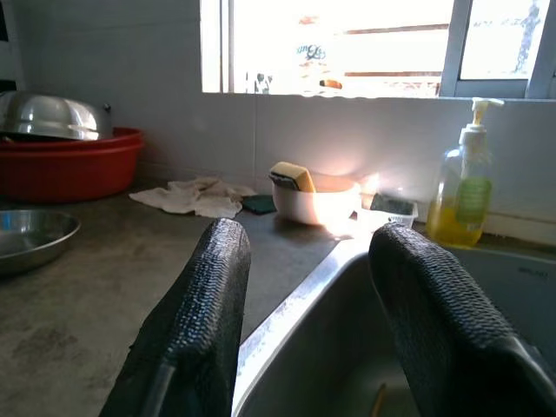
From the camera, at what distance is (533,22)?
50.9cm

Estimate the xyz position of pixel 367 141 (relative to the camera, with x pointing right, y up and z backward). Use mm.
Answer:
(144, 104, -575)

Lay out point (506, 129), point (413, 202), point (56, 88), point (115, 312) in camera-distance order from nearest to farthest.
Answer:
point (115, 312), point (506, 129), point (413, 202), point (56, 88)

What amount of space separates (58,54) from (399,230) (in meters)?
1.055

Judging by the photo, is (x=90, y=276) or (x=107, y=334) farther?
(x=90, y=276)

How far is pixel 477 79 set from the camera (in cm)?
55.7

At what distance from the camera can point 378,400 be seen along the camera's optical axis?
45.3 centimetres

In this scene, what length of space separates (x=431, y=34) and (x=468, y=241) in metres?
0.343

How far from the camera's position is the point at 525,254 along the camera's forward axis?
45.8 cm

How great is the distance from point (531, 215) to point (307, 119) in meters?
0.366

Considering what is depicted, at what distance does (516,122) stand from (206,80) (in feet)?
1.816

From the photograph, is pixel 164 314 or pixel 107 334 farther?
pixel 107 334

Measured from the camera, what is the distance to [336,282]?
380 mm

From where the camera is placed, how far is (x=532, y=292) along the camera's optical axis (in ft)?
1.470

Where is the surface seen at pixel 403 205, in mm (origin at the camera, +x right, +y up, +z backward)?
(192, -1, -547)

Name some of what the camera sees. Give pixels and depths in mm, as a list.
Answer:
- steel bowl (30,237): 444 mm

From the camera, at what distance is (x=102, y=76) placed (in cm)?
83.7

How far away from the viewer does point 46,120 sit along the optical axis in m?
0.599
